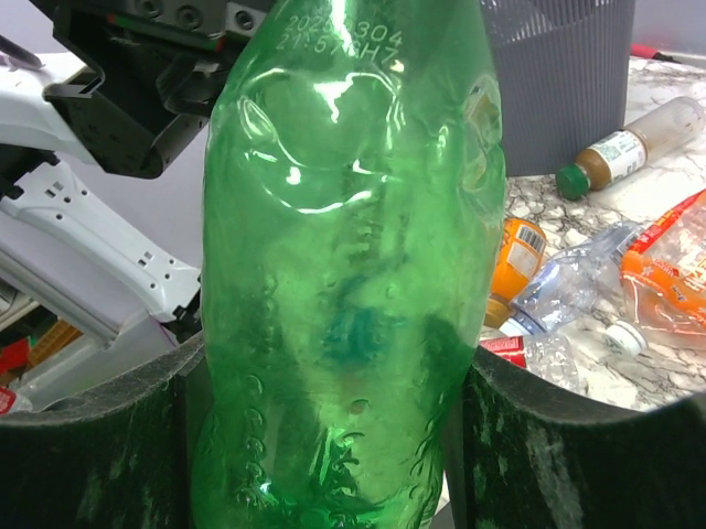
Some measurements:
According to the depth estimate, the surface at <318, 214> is 8 cm from the camera.
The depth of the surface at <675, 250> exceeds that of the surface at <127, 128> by 16 cm.
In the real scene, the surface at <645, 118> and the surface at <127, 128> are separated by 56 cm, point to point.
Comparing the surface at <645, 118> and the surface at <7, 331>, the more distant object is the surface at <7, 331>.
